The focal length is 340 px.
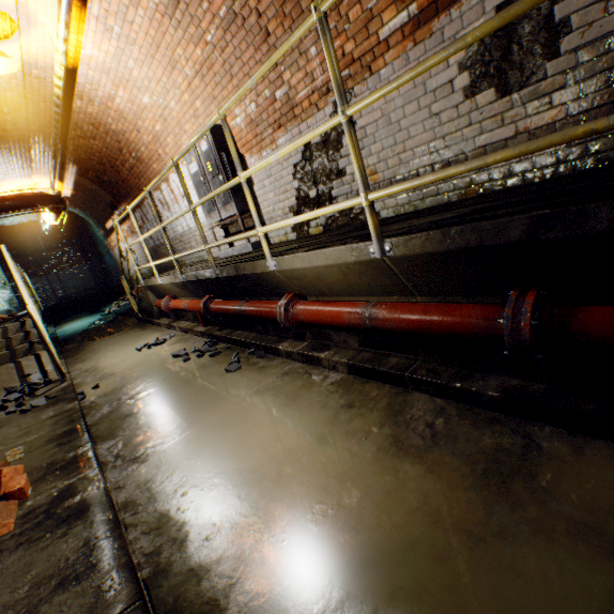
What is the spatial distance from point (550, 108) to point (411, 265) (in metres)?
1.54

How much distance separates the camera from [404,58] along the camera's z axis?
280 cm

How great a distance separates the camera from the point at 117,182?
9736 mm

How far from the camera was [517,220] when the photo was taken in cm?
141

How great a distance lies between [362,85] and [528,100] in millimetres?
1511

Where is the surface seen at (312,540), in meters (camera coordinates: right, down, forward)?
(0.03, 0.96, 1.44)

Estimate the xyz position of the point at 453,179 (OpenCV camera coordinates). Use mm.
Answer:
(1278, -1120, 2916)

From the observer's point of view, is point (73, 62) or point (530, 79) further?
point (73, 62)

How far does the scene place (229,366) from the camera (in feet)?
11.6

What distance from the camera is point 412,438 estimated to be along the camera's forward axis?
181cm

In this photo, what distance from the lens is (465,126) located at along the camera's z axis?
2.67m

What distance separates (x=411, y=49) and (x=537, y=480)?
3.14m

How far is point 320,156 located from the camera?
3961mm

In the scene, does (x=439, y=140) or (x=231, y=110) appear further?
(x=231, y=110)

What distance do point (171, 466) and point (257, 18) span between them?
14.4ft

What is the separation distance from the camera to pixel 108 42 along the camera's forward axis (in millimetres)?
4969

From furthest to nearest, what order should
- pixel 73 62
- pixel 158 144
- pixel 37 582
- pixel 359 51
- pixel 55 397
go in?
pixel 158 144, pixel 73 62, pixel 55 397, pixel 359 51, pixel 37 582

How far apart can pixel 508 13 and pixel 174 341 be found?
17.8 ft

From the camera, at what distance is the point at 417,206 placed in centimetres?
326

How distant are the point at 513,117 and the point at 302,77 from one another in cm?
230

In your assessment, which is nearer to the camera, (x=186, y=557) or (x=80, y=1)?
(x=186, y=557)

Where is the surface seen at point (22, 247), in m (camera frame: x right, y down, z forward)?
(-14.07, -2.98, 17.39)

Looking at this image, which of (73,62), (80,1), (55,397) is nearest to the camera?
(55,397)
